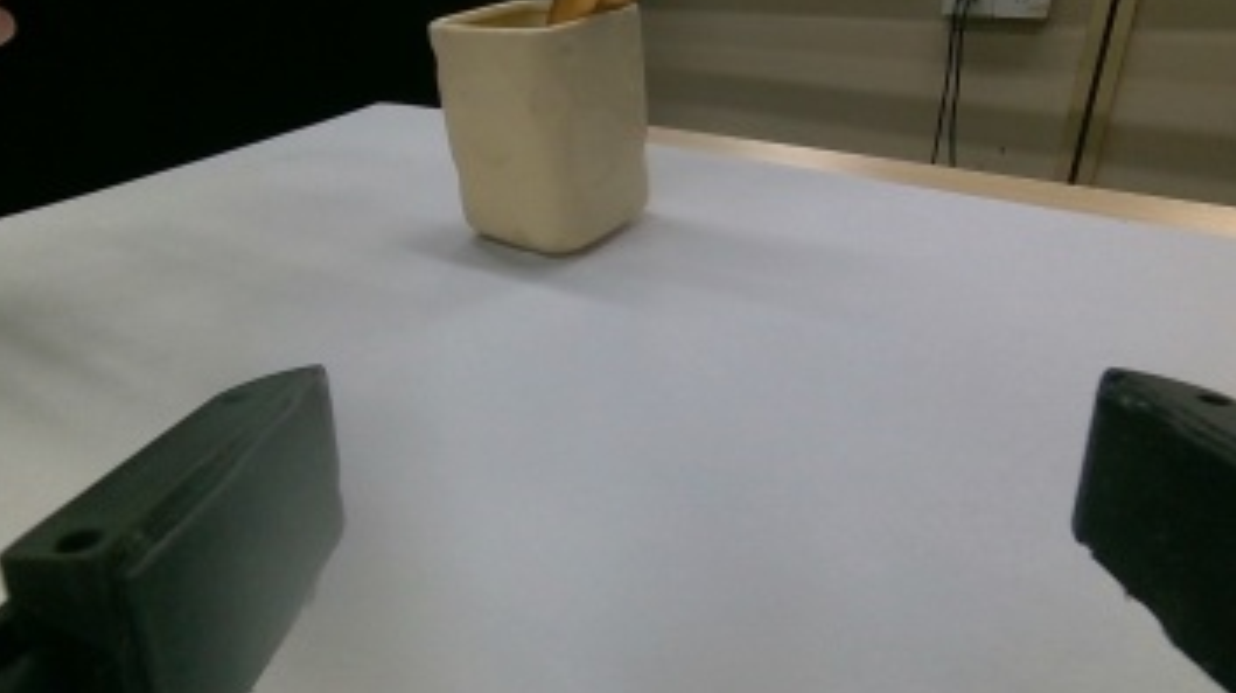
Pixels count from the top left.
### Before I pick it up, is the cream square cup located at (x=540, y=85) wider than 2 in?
yep

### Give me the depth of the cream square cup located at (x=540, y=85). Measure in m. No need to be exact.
Estimated at 0.33 m.

